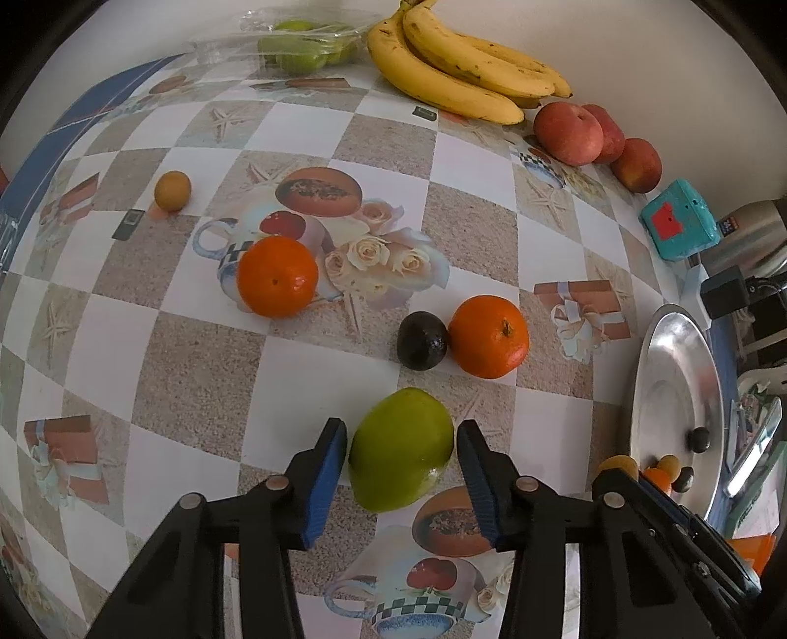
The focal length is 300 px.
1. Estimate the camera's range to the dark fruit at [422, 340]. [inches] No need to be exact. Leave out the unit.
5
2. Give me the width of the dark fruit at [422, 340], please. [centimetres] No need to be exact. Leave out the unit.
2
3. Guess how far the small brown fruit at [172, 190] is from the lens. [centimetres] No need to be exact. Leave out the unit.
12
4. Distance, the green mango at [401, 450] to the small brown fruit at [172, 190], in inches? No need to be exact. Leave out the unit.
7
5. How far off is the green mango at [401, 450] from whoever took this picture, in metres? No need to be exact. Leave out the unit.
0.10
